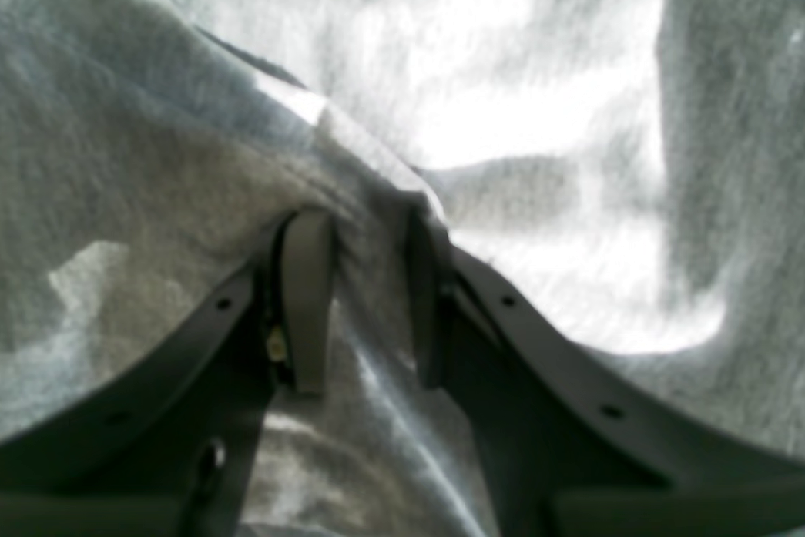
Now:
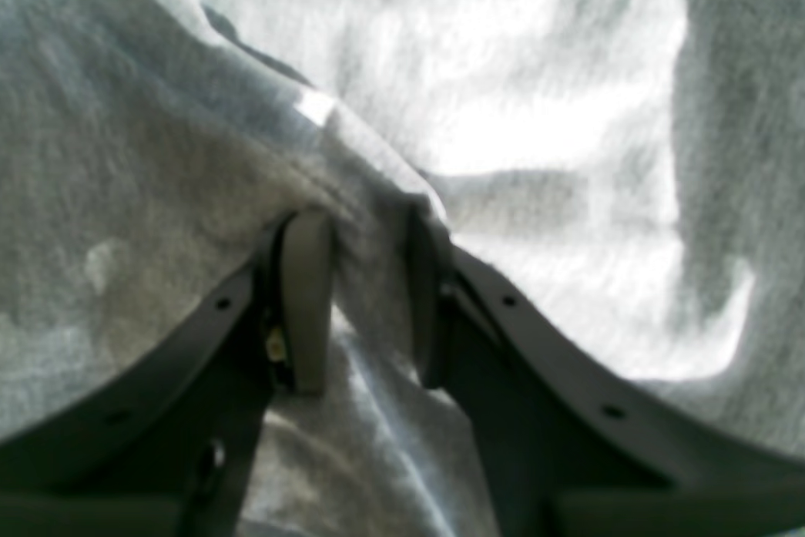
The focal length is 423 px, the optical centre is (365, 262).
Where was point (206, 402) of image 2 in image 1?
on the gripper
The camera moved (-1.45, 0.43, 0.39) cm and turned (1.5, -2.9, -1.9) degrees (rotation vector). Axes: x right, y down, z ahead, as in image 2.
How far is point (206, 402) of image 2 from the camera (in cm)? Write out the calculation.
Match in image 1: it moves with the camera, so can't triangulate
Estimated depth ≈ 6.7 cm
